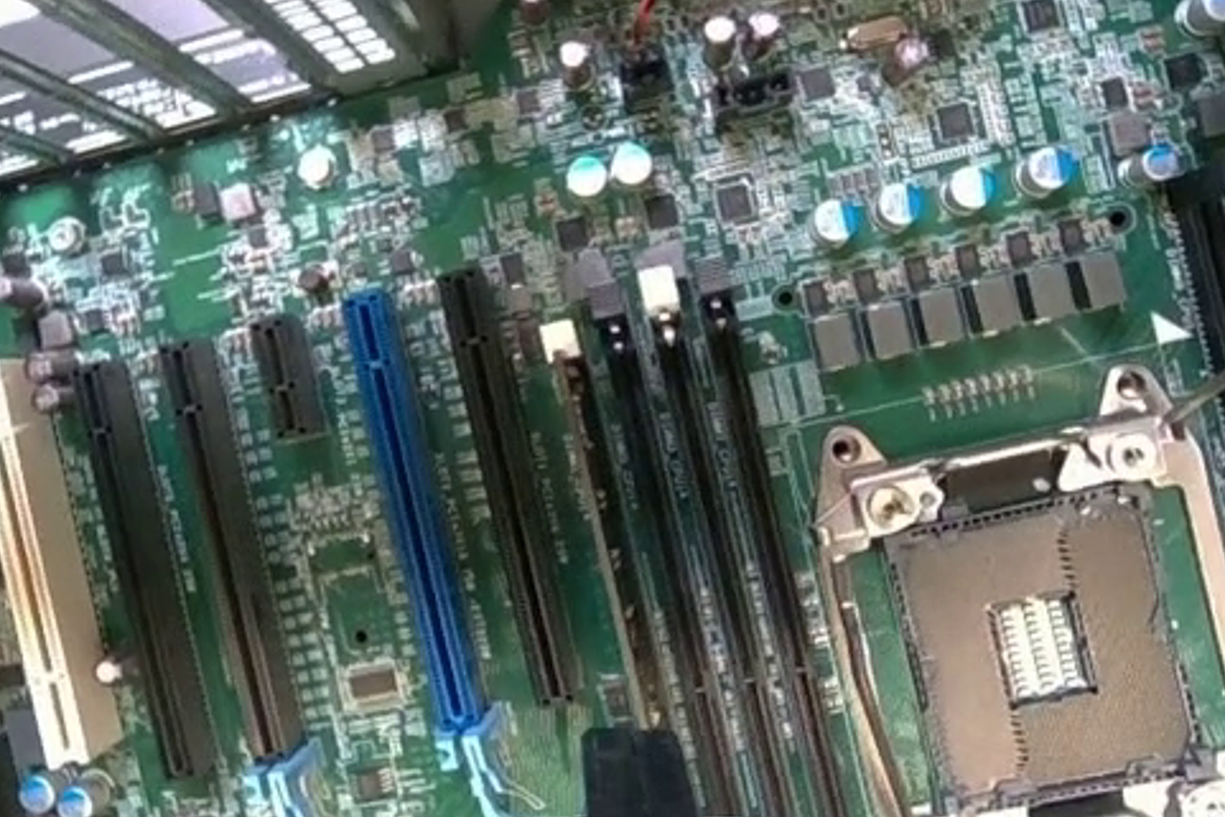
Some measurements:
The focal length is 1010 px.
How broad is the empty CPU socket, in centimeters? Leave out the unit.
4.8
How far does the empty CPU socket lie from the point of view of this shot, in centimeters? Leave out the unit.
19.9
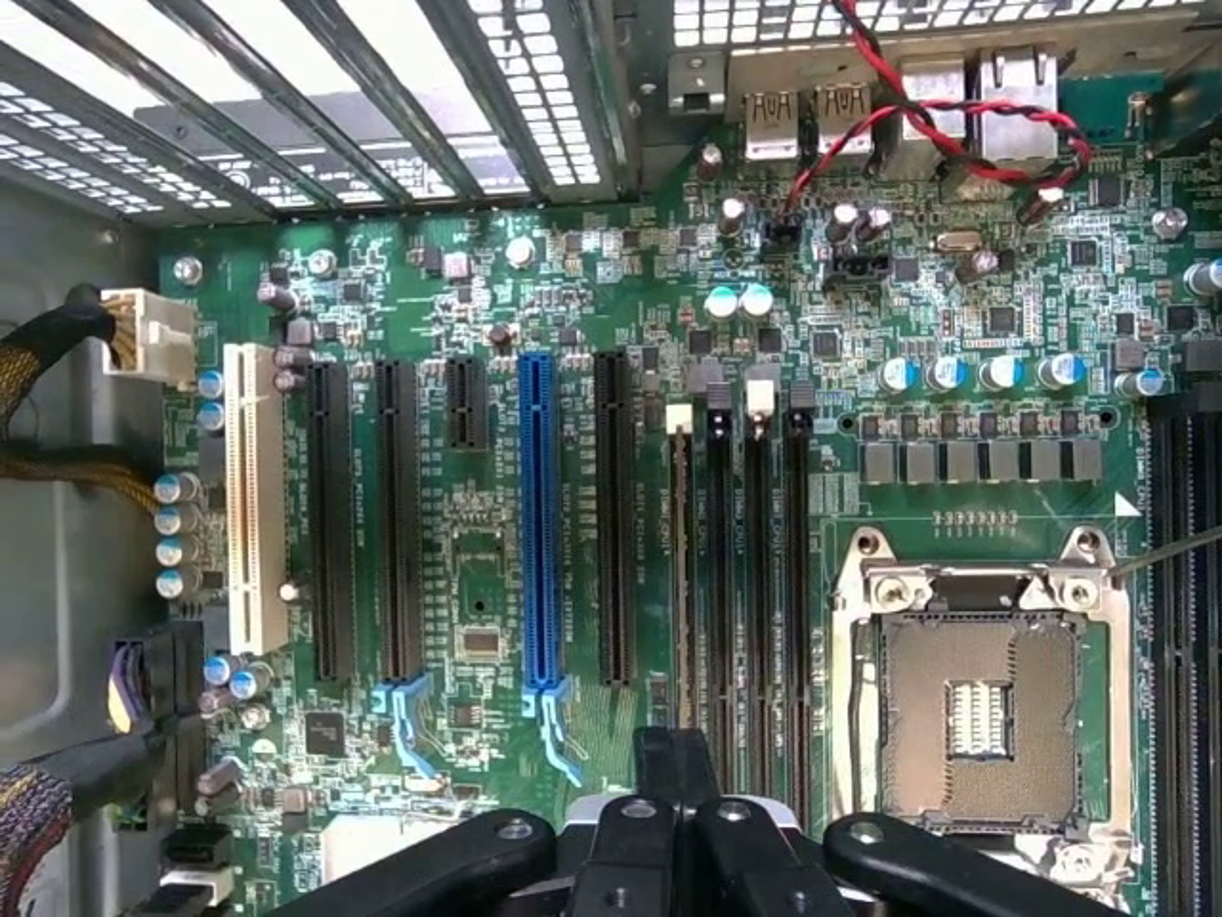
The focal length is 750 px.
How far does the empty CPU socket lie from the point of view of this shot, in centimeters? Leave out the unit.
20.1
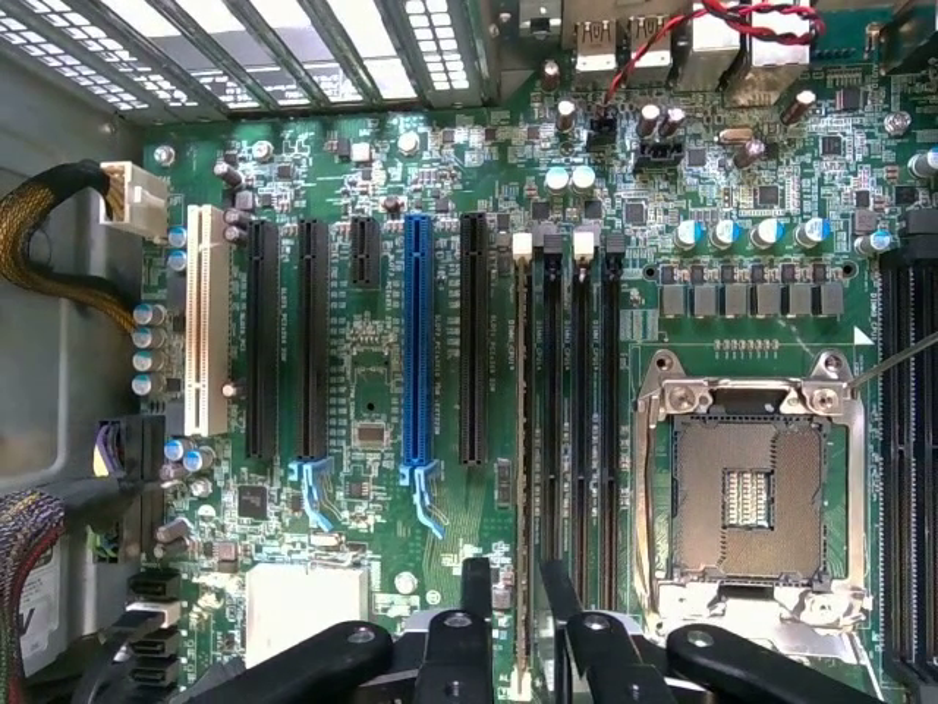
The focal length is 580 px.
How far does the CPU socket lie from the point of view of this shot, in centimeters? Leave out the unit.
20.1
